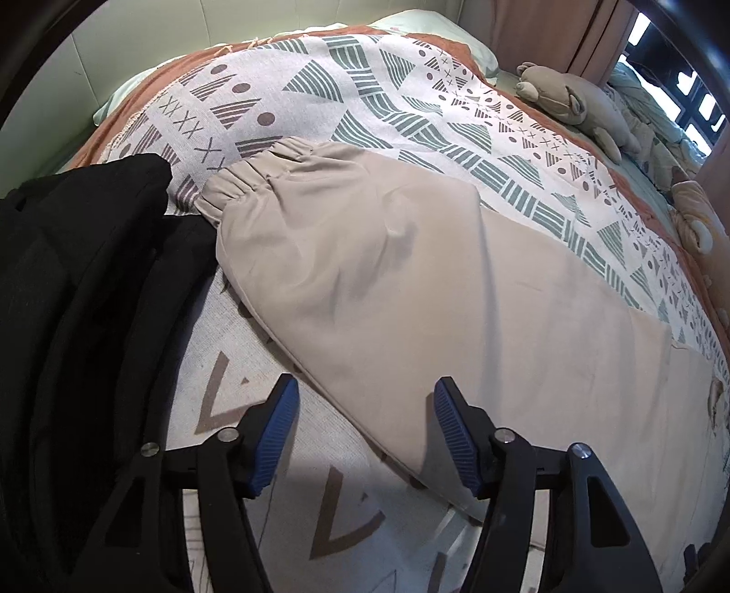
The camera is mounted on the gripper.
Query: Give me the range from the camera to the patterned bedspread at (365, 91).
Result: around 9.9 inches
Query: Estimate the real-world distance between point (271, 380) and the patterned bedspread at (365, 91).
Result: around 12.4 inches
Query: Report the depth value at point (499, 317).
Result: around 6.5 inches
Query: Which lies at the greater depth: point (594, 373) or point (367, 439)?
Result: point (594, 373)
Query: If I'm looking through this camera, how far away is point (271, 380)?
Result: around 4.9 inches
